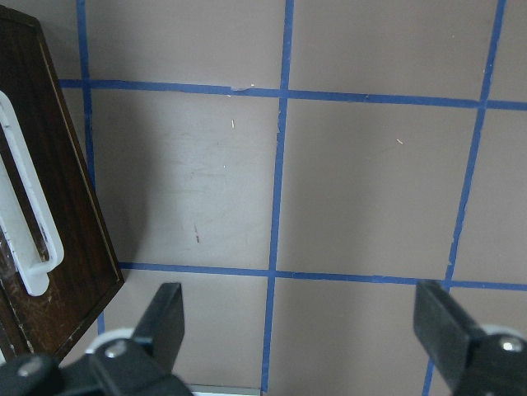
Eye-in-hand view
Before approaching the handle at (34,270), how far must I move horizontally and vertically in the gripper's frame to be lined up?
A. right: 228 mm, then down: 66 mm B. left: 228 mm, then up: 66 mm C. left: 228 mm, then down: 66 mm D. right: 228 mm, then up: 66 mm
C
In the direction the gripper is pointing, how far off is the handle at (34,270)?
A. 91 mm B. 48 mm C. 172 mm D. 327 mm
C
